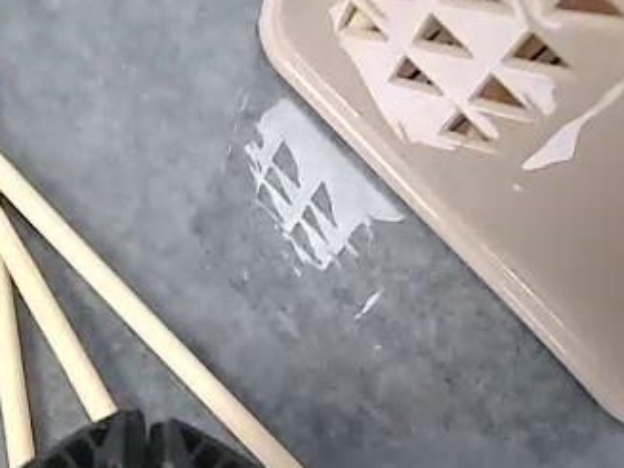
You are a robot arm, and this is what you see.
(1) Which would the camera see as farther away: the slanted chopstick at [88, 272] or the basket at [542, 92]? Reply in plain English.
Solution: The slanted chopstick.
(2) How far does the camera sit from pixel [373, 67]? Use cm. A rough figure will do. Reply in plain English.
Solution: Somewhere near 19 centimeters.
(3) Work out how far pixel [291, 367] is from the camera's viewpoint. Use cm. A rough figure will do. Reply in plain English.
Solution: Roughly 20 centimeters from the viewpoint.
(4) the depth at pixel [0, 444]? Use cm. A rough figure will do. Reply in plain English.
Solution: Pixel [0, 444] sits about 18 centimeters away.
